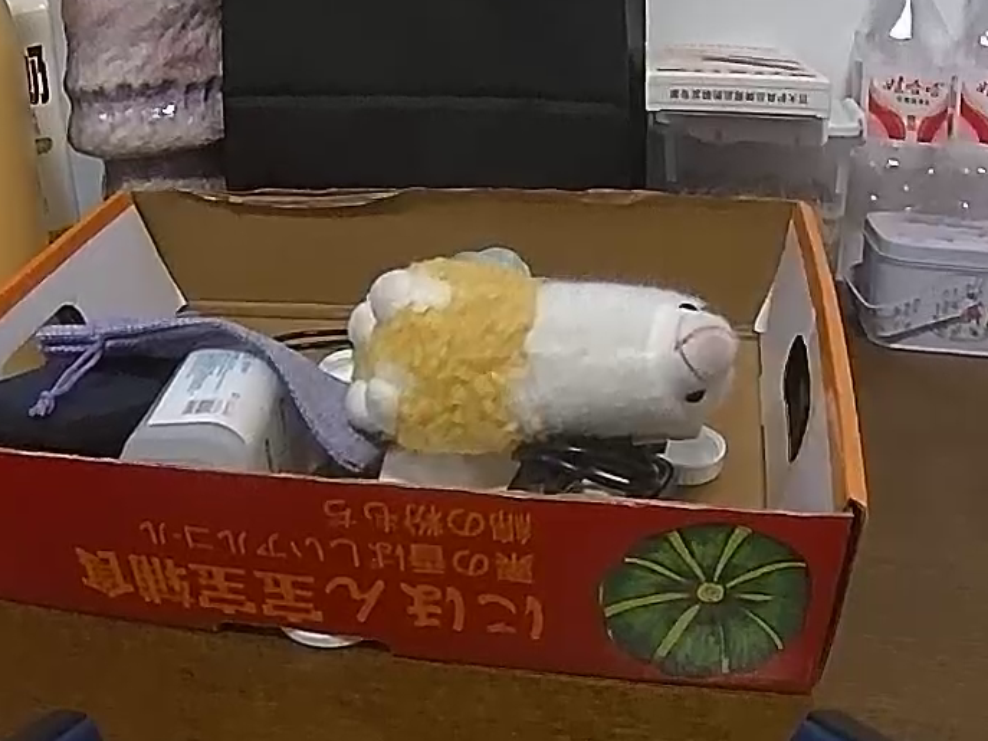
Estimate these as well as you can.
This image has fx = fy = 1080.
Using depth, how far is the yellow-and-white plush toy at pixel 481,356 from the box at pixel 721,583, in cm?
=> 9.5 cm
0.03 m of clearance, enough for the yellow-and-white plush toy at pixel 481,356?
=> nope
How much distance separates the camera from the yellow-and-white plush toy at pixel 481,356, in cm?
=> 31.4 cm
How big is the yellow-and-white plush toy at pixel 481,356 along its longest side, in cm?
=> 11.7 cm
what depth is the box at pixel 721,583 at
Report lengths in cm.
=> 28.7 cm
